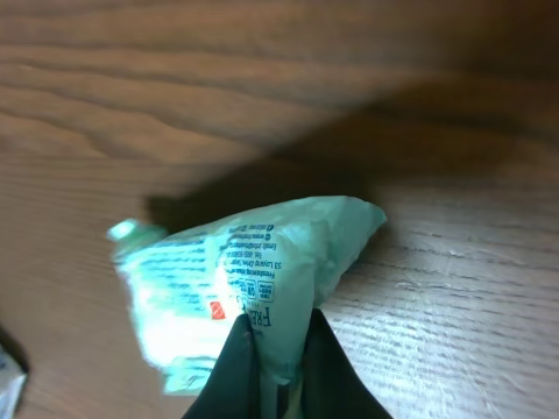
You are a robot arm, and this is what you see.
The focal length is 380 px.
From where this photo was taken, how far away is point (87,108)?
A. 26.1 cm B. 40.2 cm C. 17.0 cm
C
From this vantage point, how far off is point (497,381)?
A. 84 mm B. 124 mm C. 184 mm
B
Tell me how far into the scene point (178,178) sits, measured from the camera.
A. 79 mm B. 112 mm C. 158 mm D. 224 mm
C
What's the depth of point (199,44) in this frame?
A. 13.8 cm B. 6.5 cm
A
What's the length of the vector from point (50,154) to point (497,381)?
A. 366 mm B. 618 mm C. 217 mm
C
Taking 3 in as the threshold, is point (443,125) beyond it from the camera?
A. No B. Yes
B
